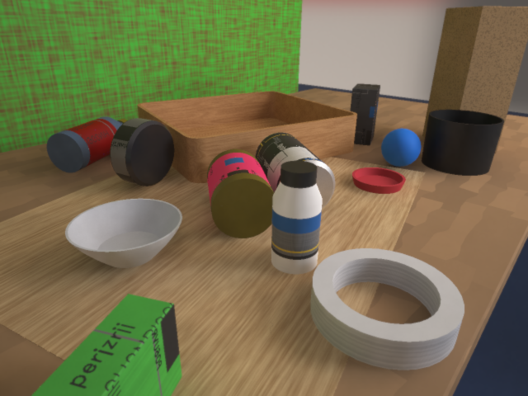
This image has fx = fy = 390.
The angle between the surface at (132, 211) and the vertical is 36 degrees.
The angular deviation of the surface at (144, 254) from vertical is 38 degrees.
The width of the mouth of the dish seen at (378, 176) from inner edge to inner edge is 6.3cm.
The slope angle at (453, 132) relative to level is 89 degrees.
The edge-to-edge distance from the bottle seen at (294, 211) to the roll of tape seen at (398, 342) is 1.8cm.
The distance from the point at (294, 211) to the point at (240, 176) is 8.2cm.
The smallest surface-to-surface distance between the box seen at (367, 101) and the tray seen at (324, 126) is 1.6cm.
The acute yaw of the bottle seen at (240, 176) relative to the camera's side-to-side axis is 80 degrees.
